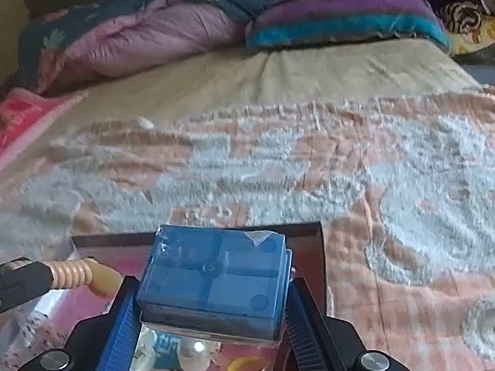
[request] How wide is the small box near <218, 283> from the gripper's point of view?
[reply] 0.040 metres.
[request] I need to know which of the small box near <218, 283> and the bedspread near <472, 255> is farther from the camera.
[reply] The bedspread.
